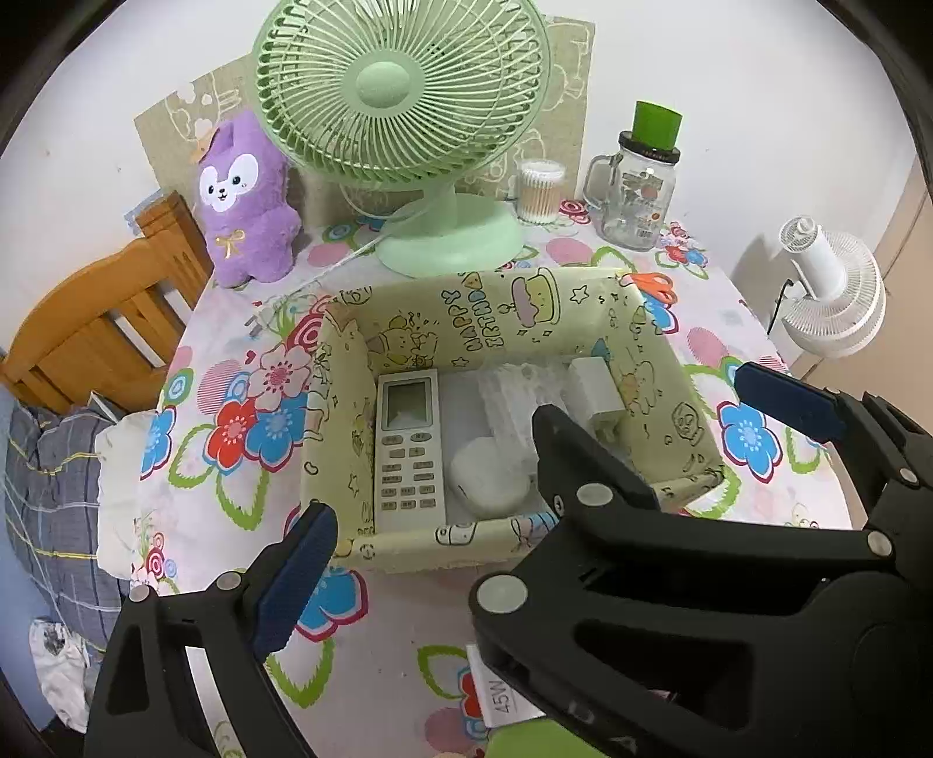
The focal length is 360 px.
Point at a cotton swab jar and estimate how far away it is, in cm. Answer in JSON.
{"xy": [539, 193], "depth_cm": 37.3}
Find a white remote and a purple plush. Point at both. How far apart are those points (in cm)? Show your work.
White remote: at (409, 464), depth ≈ 22.3 cm
Purple plush: at (251, 227), depth ≈ 31.2 cm
Gap across the image ≈ 31.9 cm
Depth gap = 31.2 - 22.3 = 8.9 cm
Total distance = √(gap across the image² + depth gap²) = √(31.9² + 8.9²) = 33.1 cm
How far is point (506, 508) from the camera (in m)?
0.211
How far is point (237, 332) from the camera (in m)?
0.332
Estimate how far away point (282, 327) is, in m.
0.330
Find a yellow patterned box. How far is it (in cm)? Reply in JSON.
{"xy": [461, 322], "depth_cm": 23.1}
